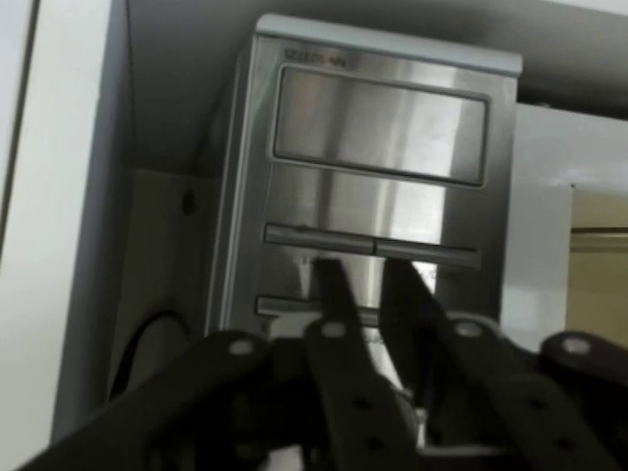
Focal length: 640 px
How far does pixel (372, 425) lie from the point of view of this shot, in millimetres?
Somewhere near 94mm.
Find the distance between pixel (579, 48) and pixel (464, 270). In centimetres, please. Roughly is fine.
My estimate is 10cm.
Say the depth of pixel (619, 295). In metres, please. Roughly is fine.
Roughly 0.59m from the viewpoint.
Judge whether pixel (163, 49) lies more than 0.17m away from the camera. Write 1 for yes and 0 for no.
1
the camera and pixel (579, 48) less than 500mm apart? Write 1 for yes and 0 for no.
1
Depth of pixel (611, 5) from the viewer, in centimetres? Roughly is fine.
The camera is 21cm from pixel (611, 5).
